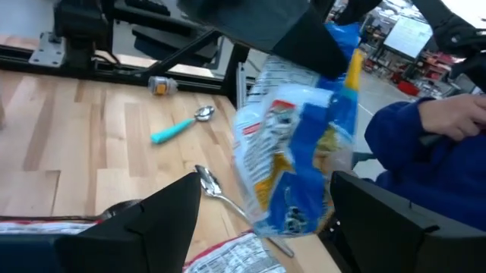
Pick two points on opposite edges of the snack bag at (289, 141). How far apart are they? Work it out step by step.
True size ≈ 5.8 cm
Opposite edges: (234, 137), (352, 147)
Size in pixels = √((352 - 234)² + (147 - 137)²) = 118 px
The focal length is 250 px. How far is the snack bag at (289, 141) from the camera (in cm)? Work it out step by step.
Distance = focal length × true size / size in pixels = 250 × 5.8 / 118 = 12.3 cm
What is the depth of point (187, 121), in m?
0.528
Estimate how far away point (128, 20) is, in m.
0.919
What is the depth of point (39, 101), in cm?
43.6
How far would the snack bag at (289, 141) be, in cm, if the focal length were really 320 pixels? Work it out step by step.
Distance = focal length × true size / size in pixels = 320 × 5.8 / 118 = 15.7 cm
